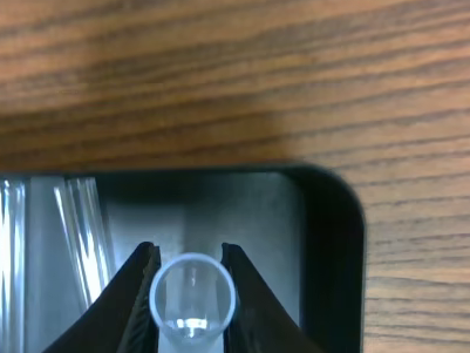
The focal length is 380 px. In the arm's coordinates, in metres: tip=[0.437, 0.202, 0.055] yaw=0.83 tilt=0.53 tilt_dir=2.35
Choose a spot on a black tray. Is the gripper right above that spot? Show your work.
Black tray: pixel (333, 225)
Where the gripper would land: (200, 204)
Gap right in the picture ≈ 0.052 m
Gap up in the picture ≈ -0.005 m
Picture right, in the arm's axes = (cos(yaw), sin(yaw)) = (cos(0.83), sin(0.83)) = (0.675, 0.738)
Picture up, in the arm's axes = (-sin(yaw), cos(yaw)) = (-0.738, 0.675)
Move = gap right · picture right + gap up · picture up = 0.052 · (0.675, 0.738) + (-0.005) · (-0.738, 0.675) = (0.039, 0.035) m
Target = tip + move = (0.437, 0.202) + (0.039, 0.035) = (0.476, 0.237) m
Length of the move = √(0.039² + 0.035²) = 0.052 m
Lined up (within 0.02 m)? 0.052 ≥ 0.02, so no
